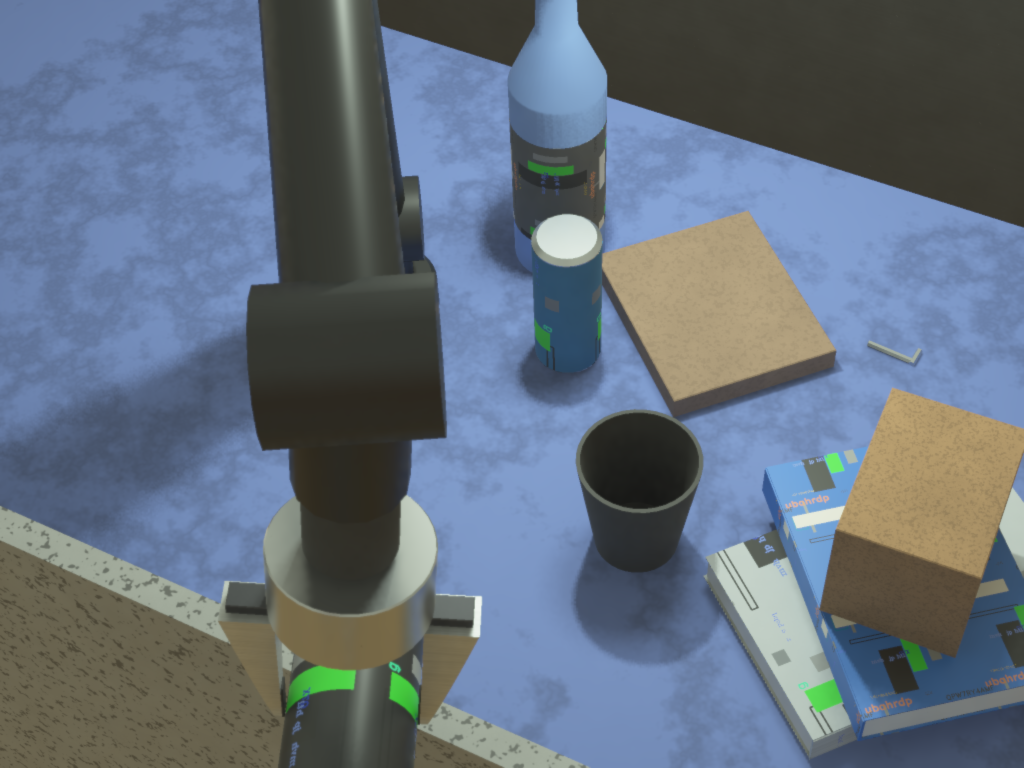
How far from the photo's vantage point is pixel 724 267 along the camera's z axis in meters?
1.425

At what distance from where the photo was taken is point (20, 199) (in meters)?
1.531

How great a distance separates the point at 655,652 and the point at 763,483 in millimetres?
149

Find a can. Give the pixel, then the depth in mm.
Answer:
(567, 292), 1308 mm

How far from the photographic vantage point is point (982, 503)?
111.4 centimetres

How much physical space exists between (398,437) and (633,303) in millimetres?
746

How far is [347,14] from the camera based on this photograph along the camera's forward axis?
0.757 metres

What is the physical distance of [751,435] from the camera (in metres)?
1.345

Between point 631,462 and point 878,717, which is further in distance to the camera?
point 631,462

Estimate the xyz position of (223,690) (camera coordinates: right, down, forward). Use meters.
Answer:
(-0.173, 0.184, 1.047)

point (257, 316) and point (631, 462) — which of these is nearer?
point (257, 316)

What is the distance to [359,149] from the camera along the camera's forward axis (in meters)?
0.717

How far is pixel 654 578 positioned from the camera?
126.8cm

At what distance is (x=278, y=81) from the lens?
742 mm

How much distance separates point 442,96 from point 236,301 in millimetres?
294

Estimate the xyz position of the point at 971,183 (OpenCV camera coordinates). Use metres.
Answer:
(0.497, -0.217, 1.887)

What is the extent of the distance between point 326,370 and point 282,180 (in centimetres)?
10.3

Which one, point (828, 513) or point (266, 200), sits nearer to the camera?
point (828, 513)
